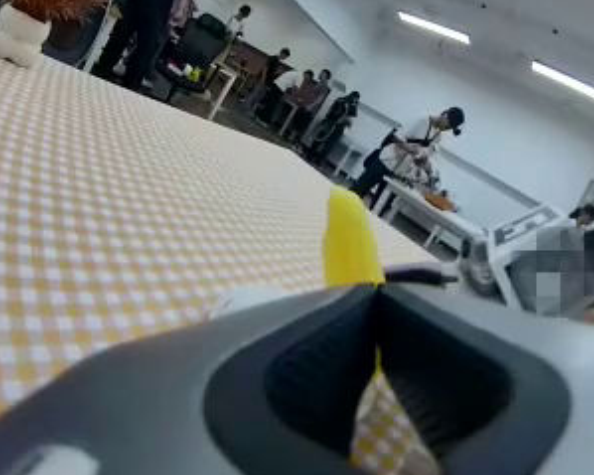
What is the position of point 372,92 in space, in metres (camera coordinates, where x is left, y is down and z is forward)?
(-1.268, -2.488, 4.671)

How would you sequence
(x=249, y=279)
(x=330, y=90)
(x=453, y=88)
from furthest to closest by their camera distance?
(x=330, y=90) > (x=453, y=88) > (x=249, y=279)

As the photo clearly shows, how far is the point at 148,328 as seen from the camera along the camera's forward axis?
23.6cm

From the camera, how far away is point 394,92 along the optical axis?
4.468m

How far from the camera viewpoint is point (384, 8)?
4061 millimetres

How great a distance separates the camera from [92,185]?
32.1 centimetres

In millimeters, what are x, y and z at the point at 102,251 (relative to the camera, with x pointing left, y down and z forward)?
(172, 21, 266)

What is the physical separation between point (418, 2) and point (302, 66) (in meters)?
2.562

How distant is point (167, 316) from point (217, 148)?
1.698 feet

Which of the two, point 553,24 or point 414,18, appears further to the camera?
point 414,18

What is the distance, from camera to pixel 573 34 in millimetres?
1989

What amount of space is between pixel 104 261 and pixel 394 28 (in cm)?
570.7

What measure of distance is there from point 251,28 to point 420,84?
4.214 metres

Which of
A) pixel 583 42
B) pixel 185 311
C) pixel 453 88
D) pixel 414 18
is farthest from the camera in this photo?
pixel 453 88

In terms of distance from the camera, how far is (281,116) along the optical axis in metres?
5.304

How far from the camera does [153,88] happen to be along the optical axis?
3158 mm

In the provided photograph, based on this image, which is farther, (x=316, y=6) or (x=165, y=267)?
(x=316, y=6)

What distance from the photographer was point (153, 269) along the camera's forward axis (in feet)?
0.963

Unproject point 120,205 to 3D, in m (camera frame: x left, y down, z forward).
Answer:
(0.197, -0.025, 0.330)

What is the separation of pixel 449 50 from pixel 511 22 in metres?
1.332

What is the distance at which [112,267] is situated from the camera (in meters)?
0.260

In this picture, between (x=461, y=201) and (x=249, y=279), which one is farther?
(x=461, y=201)

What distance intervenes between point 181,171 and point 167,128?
0.186 metres
